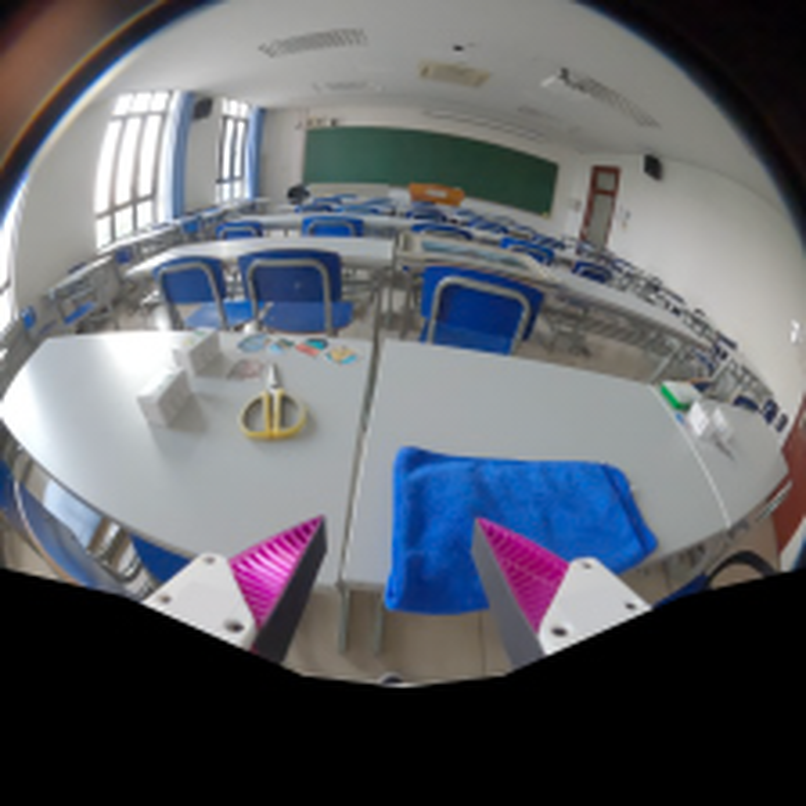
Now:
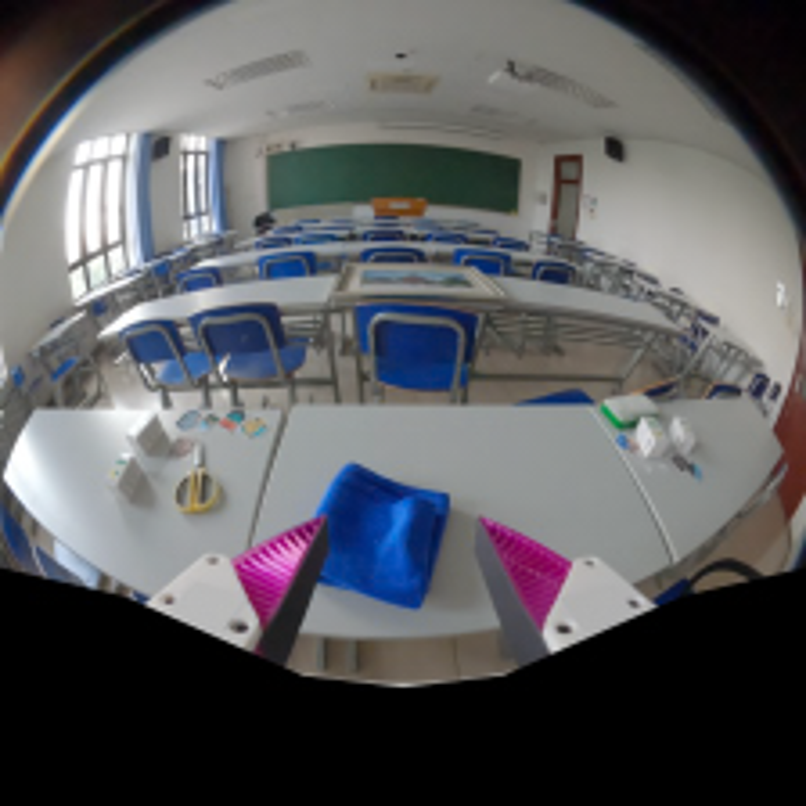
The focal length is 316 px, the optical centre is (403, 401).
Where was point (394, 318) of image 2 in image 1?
[462, 283]
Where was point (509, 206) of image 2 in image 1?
[542, 209]
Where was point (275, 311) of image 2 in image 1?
[336, 260]
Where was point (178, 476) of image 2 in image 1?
[245, 397]
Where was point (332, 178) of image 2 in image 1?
[371, 158]
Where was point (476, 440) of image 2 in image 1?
[572, 395]
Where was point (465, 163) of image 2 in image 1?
[505, 161]
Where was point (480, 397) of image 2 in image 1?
hidden
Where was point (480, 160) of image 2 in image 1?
[519, 159]
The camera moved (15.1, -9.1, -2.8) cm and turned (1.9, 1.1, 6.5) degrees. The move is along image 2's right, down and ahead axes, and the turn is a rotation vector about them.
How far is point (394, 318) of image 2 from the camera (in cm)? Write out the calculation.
Same point in image 1: (462, 283)
Lens distortion: too large to triangulate
Estimated depth ~ 92.9 cm
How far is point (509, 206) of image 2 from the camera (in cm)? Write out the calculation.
Same point in image 1: (542, 209)
Lens distortion: too large to triangulate
Estimated depth ~ 581.8 cm
